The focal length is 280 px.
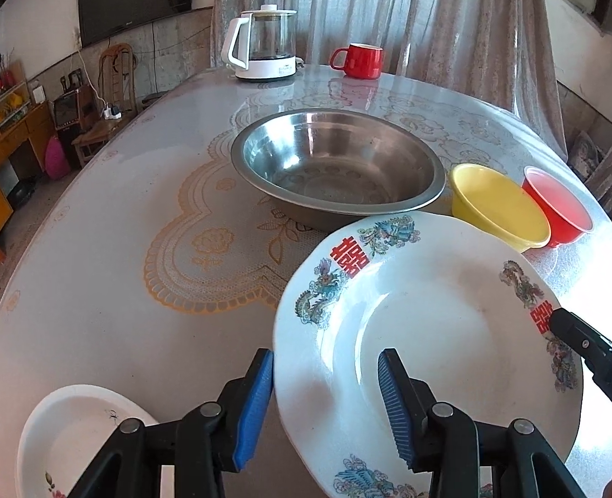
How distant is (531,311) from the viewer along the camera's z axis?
0.478 ft

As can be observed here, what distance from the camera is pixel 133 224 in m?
0.225

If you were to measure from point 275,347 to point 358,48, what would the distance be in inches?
26.13

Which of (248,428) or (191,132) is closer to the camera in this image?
(248,428)

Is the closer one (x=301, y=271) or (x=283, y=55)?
(x=301, y=271)

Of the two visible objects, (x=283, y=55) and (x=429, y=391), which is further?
(x=283, y=55)

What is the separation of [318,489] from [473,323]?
5.60 inches

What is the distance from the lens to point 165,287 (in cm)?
18.3

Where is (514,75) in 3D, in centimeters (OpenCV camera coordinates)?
(116.9, -107.6, 107.6)

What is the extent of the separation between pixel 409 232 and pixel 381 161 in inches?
4.46

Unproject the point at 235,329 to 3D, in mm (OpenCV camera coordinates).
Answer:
(-44, 48, 166)

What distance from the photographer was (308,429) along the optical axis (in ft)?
0.313

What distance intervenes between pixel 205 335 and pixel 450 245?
0.559 ft

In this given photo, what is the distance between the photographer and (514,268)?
162mm

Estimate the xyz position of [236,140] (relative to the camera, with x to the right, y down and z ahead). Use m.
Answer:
(-0.058, -0.091, 0.219)

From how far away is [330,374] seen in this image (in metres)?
0.126

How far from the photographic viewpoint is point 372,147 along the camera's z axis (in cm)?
26.2

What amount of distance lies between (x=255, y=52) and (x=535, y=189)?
54.2 cm

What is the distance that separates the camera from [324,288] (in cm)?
14.6

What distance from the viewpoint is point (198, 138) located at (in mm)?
333

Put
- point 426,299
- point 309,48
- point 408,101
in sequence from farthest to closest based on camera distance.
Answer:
point 309,48, point 408,101, point 426,299

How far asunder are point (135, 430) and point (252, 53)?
615 mm

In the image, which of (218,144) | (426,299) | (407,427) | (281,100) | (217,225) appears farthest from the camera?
(281,100)
